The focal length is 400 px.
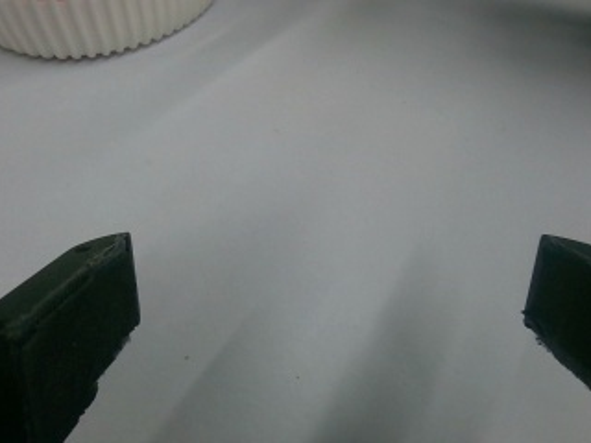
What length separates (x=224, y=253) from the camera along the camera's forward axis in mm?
150

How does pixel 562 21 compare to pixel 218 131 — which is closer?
pixel 218 131

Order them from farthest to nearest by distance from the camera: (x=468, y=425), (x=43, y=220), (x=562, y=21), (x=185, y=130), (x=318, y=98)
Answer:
(x=562, y=21)
(x=318, y=98)
(x=185, y=130)
(x=43, y=220)
(x=468, y=425)

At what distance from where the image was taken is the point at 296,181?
17.4 centimetres

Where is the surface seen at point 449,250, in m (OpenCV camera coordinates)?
(0.062, 0.012, 0.161)

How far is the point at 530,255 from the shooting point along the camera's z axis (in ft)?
0.53

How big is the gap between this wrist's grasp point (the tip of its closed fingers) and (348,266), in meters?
0.04

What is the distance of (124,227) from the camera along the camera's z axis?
153 millimetres

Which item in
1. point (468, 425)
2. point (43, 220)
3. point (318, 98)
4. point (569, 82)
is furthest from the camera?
point (569, 82)

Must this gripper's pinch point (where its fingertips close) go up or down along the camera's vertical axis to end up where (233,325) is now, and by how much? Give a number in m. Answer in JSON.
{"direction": "down", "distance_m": 0.028}

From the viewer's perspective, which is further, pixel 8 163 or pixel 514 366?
pixel 8 163

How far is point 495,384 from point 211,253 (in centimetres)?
10.8

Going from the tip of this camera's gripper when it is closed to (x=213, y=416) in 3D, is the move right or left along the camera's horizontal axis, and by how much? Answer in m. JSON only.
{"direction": "left", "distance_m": 0.034}

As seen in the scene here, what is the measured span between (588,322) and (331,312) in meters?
0.08

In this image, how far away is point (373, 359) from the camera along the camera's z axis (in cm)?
13.2

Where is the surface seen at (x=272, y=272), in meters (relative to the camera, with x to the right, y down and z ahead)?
(-0.009, 0.019, 0.148)

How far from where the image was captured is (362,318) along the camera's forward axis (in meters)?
0.14

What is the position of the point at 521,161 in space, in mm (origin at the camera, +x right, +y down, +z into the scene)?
(110, -29, 194)

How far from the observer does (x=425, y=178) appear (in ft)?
0.60

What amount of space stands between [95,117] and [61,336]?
0.15 m

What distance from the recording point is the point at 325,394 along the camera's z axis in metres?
0.12

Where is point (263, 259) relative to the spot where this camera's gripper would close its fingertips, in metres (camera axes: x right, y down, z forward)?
(-0.022, 0.007, 0.037)

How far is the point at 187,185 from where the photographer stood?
0.549 ft

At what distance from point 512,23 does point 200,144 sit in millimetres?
237

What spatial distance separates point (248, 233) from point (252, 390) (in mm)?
58

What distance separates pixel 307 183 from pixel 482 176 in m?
0.08
